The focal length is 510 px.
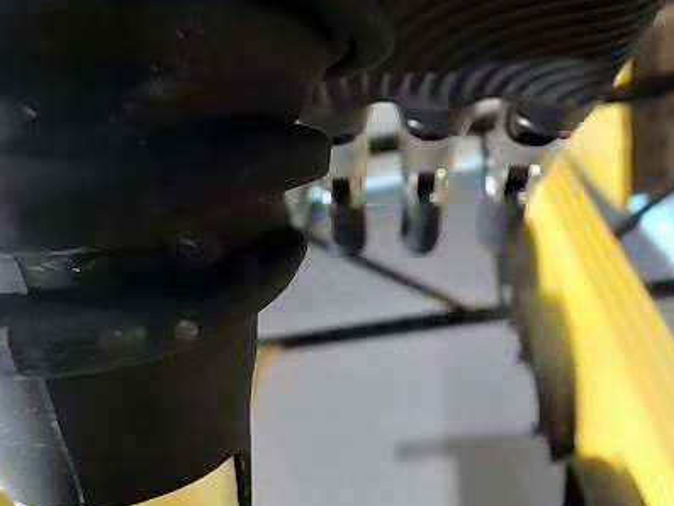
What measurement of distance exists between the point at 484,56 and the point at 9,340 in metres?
0.078

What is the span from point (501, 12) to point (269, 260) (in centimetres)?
4.9

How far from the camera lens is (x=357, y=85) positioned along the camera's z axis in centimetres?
9.6

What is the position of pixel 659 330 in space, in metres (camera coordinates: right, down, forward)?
(0.284, 0.068, 0.435)

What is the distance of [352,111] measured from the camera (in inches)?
4.23

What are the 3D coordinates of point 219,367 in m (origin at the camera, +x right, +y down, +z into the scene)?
(-0.014, 0.014, 0.061)

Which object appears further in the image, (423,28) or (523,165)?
(523,165)

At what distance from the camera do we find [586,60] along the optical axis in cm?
8.9

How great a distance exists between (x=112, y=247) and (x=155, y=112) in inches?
0.55

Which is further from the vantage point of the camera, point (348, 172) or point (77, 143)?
point (348, 172)

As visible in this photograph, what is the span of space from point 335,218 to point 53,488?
114 millimetres

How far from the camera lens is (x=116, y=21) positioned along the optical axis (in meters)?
0.047

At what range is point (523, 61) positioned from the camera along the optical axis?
0.087 m

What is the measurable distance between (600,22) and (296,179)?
5.4cm

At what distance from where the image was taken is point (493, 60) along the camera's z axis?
8.7 centimetres

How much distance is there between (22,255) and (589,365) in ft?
1.810

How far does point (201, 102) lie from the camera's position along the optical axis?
0.180 feet

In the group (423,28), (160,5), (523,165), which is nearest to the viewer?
(160,5)

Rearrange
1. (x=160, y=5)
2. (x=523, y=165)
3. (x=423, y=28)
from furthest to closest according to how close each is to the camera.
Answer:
(x=523, y=165) > (x=423, y=28) > (x=160, y=5)

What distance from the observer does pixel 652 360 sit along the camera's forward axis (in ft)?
1.340

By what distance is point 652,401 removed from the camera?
0.376 meters

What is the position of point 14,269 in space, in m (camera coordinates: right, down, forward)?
(-0.032, 0.002, 0.052)

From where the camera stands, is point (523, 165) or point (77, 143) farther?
point (523, 165)
